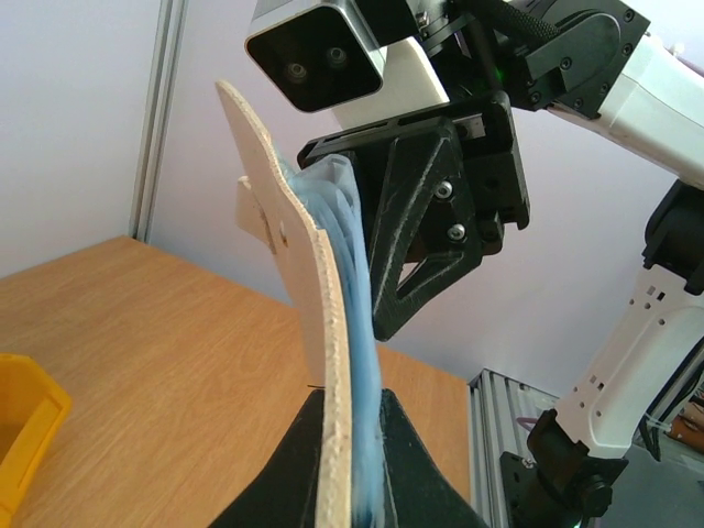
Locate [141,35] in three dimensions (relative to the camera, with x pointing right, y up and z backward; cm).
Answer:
(-33.4, 36.3, -68.8)

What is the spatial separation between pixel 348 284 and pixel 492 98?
0.358 ft

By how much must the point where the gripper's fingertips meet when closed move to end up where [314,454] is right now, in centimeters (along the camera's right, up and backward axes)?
(-0.6, 0.3, 2.8)

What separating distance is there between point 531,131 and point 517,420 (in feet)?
1.504

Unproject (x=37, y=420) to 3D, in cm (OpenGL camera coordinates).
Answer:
(-28.3, -14.6, -38.8)

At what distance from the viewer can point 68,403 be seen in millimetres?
424

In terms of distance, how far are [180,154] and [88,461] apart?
55.5cm

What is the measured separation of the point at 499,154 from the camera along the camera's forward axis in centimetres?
18.2

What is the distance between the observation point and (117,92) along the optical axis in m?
0.687

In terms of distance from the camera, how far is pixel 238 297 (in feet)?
2.509

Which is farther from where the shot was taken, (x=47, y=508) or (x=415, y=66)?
(x=47, y=508)

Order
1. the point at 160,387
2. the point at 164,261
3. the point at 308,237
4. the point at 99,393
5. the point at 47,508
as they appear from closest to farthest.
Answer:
the point at 308,237
the point at 47,508
the point at 99,393
the point at 160,387
the point at 164,261

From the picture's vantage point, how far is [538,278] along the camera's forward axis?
2.417 feet

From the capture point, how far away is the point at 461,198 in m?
0.175

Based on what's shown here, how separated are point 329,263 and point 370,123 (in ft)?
0.391

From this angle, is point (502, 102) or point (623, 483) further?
point (623, 483)

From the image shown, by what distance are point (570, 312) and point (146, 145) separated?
818mm

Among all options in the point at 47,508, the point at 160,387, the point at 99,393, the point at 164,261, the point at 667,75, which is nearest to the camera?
the point at 667,75

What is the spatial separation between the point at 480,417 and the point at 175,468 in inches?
18.21

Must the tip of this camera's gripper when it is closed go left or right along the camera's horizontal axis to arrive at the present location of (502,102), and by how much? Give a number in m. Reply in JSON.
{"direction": "right", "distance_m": 0.059}

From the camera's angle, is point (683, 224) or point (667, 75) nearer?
point (667, 75)

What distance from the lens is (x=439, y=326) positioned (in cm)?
80.0

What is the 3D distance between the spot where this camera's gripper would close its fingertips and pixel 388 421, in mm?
21

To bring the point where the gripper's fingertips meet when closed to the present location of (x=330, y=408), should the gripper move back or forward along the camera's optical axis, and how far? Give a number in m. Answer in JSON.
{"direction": "back", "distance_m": 0.020}

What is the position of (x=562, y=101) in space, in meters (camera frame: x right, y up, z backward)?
(0.123, 0.092, -0.246)

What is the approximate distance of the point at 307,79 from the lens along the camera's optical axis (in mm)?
170

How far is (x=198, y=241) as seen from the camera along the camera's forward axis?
33.46 inches
